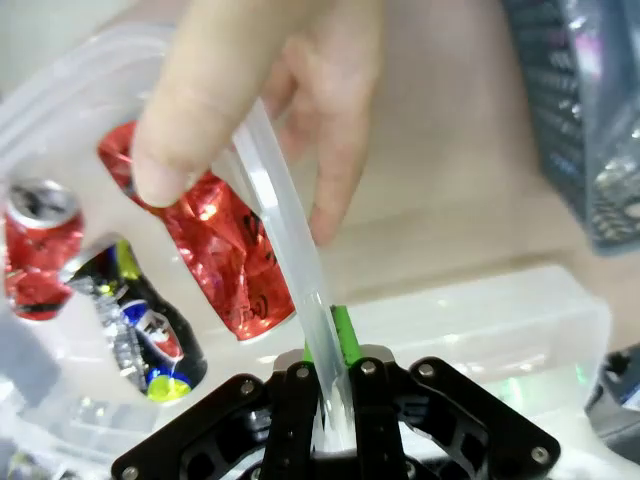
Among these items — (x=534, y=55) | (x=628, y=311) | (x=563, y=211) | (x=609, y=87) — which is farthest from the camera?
(x=628, y=311)

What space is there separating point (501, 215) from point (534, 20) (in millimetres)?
200

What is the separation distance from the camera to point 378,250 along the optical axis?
38.2cm

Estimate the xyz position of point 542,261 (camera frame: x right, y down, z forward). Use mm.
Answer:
(252, 16, 359)

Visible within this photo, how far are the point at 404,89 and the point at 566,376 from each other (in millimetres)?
557

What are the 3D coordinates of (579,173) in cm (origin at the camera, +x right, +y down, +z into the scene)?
(18.2, -5.2, 20.6)

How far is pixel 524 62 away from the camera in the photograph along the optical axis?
25.3 centimetres

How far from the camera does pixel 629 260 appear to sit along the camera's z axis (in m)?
0.337

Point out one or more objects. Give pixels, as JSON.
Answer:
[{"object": "blue-printed can", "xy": [150, 329]}]

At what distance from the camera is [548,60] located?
19.9 cm

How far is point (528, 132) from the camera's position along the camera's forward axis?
29.4 centimetres

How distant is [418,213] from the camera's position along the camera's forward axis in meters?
0.354

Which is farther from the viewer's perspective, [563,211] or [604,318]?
[563,211]

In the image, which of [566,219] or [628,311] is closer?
[566,219]

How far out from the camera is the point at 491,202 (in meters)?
0.336

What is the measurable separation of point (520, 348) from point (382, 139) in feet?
1.100

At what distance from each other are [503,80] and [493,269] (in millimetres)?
203

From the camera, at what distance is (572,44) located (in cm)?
15.3
